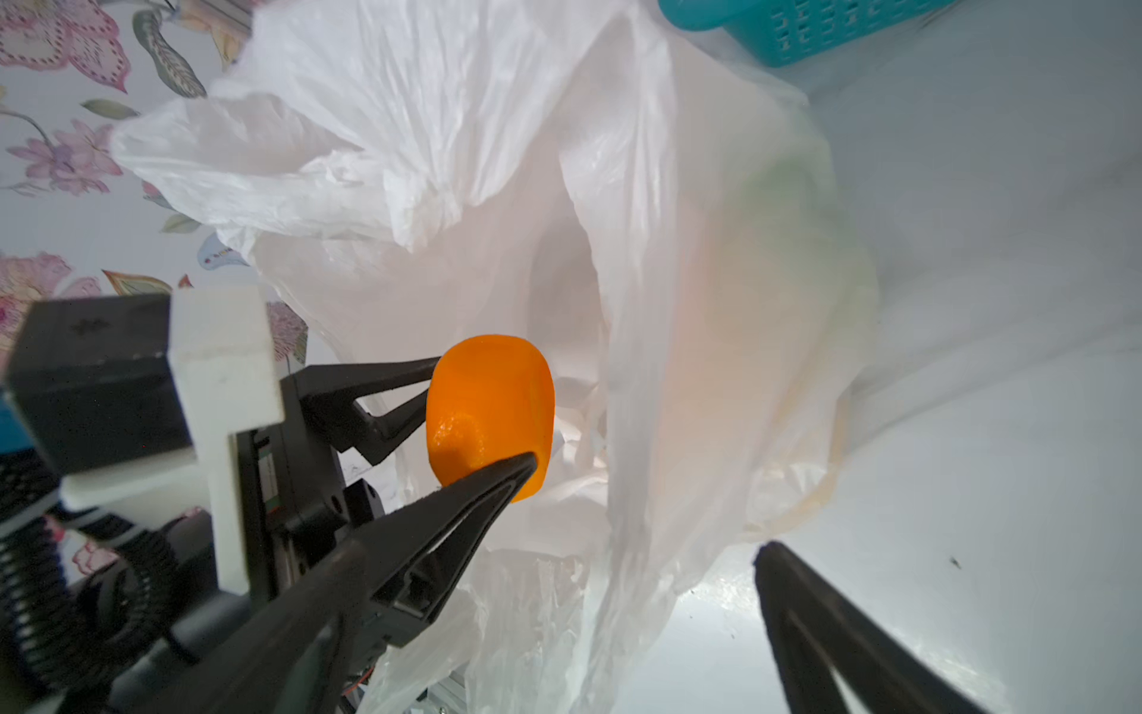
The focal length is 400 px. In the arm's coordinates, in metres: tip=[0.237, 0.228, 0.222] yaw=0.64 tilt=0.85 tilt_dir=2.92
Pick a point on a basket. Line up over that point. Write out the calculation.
Basket: pixel (783, 31)
Where the gripper would land: (741, 457)
Error right in the image ≈ 0.047 m
Error up in the image ≈ 0.222 m
Image right, in the arm's axes = (cos(yaw), sin(yaw)) = (cos(0.64), sin(0.64)) = (0.802, 0.597)
Image up, in the arm's axes = (-sin(yaw), cos(yaw)) = (-0.597, 0.802)
Move = error right * image right + error up * image up = 0.047 * (0.802, 0.597) + 0.222 * (-0.597, 0.802) = (-0.095, 0.206) m
Goal = tip + move = (0.237, 0.228) + (-0.095, 0.206) = (0.142, 0.434) m
Length of the move = sqrt((-0.095)^2 + 0.206^2) = 0.227 m
Already lined up (within 0.02 m)? 0.227 >= 0.02, so no
